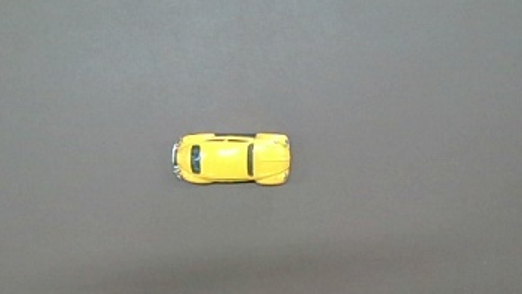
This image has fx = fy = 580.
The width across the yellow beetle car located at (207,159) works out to 0.044 m.
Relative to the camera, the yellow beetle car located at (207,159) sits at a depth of 0.523 m.
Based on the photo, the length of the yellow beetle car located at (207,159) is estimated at 0.108 m.
